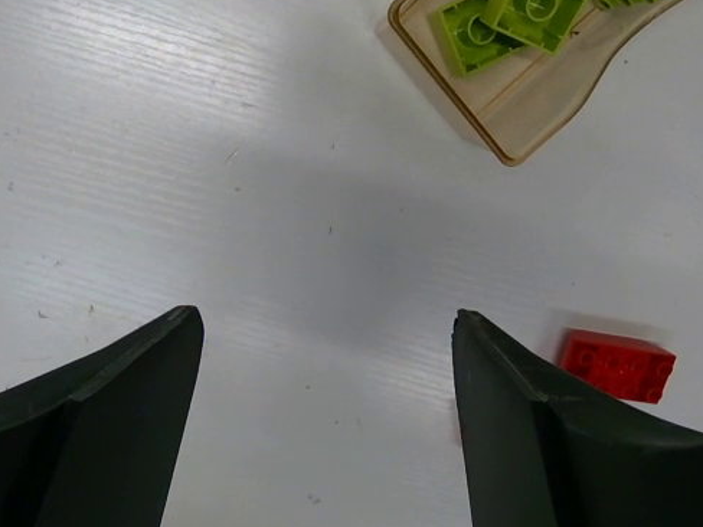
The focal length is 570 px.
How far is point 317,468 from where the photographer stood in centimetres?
33.9

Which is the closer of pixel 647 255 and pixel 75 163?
pixel 75 163

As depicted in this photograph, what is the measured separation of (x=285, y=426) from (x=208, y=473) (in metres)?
0.06

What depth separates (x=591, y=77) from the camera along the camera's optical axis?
0.23 metres

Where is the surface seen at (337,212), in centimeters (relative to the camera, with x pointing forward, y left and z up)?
(29.2, 0.7, 2.6)

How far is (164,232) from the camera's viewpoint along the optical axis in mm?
286

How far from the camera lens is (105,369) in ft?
0.33

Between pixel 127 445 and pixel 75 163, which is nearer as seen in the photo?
pixel 127 445

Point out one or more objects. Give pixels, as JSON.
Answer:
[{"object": "orange-tan box", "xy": [527, 125]}]

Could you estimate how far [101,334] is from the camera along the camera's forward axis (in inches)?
11.80

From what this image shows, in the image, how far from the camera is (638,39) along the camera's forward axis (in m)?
0.28

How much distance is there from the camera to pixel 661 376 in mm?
319

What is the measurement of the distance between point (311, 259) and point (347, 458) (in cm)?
12.7

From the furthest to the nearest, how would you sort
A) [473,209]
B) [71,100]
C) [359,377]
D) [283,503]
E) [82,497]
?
[283,503], [359,377], [473,209], [71,100], [82,497]

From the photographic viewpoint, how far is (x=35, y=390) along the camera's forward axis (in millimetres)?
90

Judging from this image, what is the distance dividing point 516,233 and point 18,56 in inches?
10.24

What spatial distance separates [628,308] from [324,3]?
0.23 metres

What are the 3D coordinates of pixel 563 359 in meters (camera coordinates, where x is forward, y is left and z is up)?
(0.317, -0.118, -0.053)
